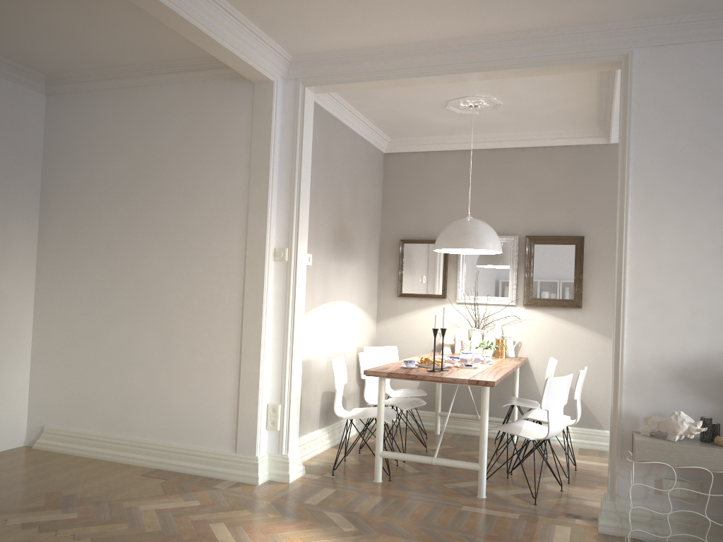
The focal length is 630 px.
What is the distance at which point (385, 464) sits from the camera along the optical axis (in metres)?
4.63

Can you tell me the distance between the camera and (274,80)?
4.11 meters

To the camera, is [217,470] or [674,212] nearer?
[674,212]

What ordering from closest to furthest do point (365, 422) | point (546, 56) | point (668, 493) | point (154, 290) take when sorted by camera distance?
point (668, 493)
point (546, 56)
point (154, 290)
point (365, 422)

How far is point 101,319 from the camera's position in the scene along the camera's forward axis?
4527 millimetres

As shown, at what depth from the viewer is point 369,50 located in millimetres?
3926

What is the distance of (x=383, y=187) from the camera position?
621 centimetres

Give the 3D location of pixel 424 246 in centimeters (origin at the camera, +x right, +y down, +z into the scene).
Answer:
(61, -33, 603)

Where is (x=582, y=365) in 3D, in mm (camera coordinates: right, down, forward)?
(1939, 741, 5500)

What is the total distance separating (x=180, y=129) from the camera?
4.35 m

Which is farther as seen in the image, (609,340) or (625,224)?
(609,340)

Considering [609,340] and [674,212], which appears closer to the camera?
[674,212]

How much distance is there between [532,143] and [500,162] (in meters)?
0.32

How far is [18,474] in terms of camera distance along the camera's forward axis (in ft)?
13.1

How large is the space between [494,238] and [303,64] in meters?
1.88

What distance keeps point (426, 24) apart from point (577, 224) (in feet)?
8.91

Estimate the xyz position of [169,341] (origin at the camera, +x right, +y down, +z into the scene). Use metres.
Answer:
(-1.33, 0.42, 4.31)

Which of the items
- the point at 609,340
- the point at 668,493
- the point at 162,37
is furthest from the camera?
the point at 609,340

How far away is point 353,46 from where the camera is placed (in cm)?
392

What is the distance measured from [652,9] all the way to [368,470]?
3337 mm

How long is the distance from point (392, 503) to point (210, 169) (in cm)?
247

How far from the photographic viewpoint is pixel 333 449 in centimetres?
502

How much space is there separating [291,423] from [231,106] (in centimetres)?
216
